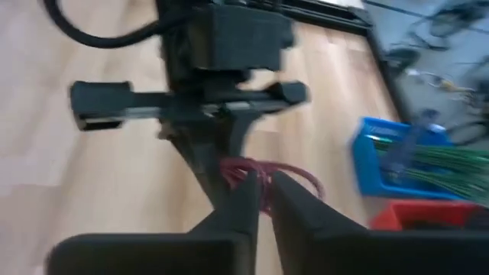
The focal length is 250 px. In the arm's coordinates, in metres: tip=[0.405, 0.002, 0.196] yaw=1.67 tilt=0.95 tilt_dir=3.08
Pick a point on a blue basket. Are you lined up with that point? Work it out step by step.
Blue basket: pixel (376, 186)
Spot straight below the gripper: (211, 253)
Offset right in the picture ~ 0.207 m
Offset up in the picture ~ 0.085 m
Picture right, in the arm's axes = (cos(yaw), sin(yaw)) = (cos(1.67), sin(1.67)) = (-0.099, 0.995)
Picture up, in the arm's axes = (-sin(yaw), cos(yaw)) = (-0.995, -0.099)
Move = offset right * picture right + offset up * picture up = 0.207 * (-0.099, 0.995) + 0.085 * (-0.995, -0.099) = (-0.105, 0.198) m
Goal = tip + move = (0.405, 0.002) + (-0.105, 0.198) = (0.300, 0.200) m
Length of the move = sqrt((-0.105)**2 + 0.198**2) = 0.224 m
Lined up (within 0.02 m)? 0.224 >= 0.02, so no
